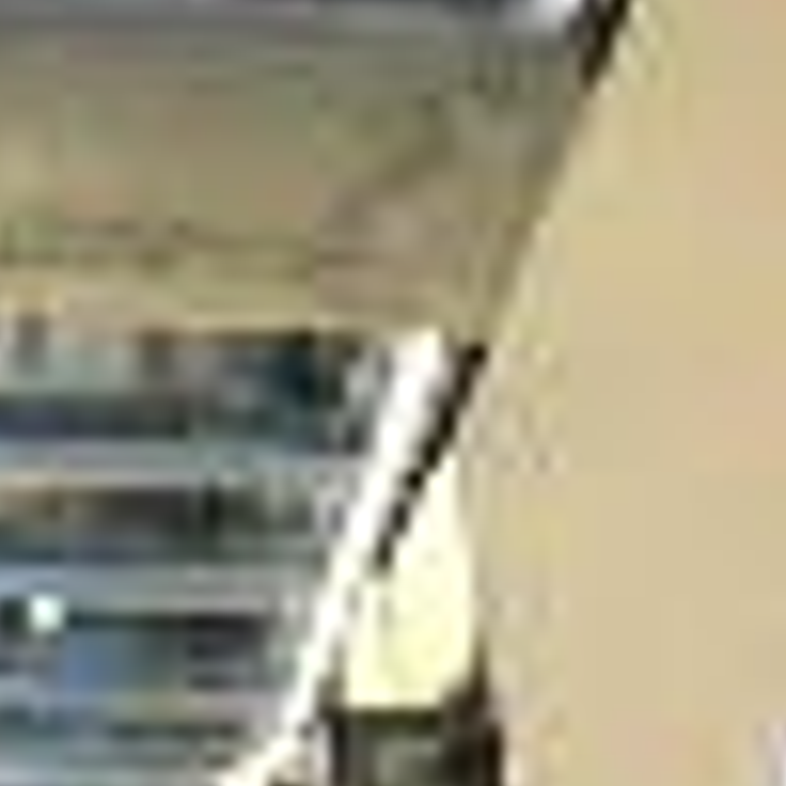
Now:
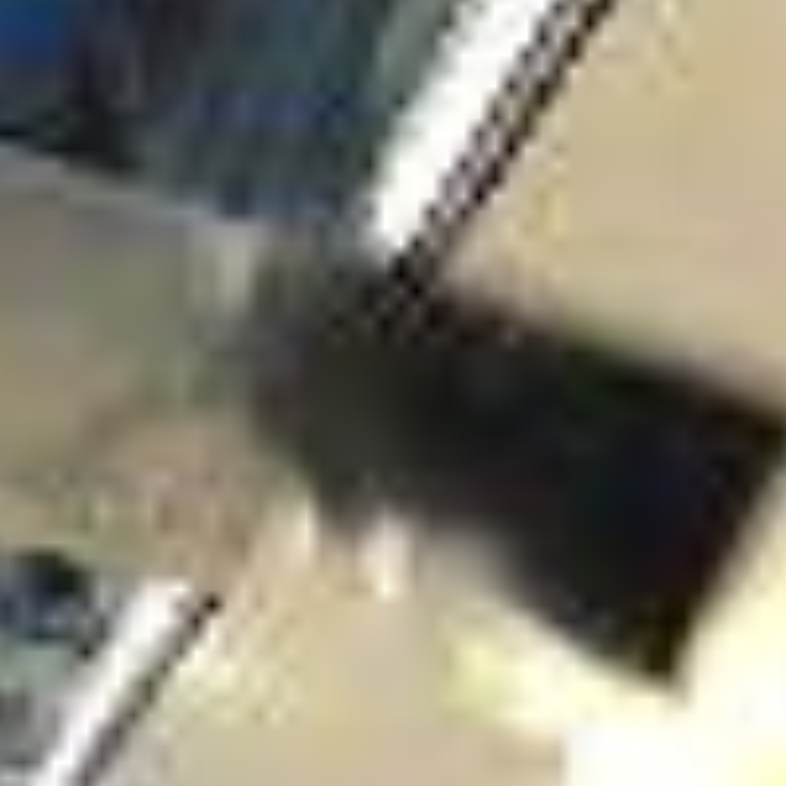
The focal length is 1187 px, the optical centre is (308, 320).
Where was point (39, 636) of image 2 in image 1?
[303, 441]
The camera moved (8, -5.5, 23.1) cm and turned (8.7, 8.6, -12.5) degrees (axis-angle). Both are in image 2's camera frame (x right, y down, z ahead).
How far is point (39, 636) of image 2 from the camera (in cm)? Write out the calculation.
In image 1: (303, 441)
Lens distortion: too large to triangulate
Depth by eye ≈ 338.2 cm
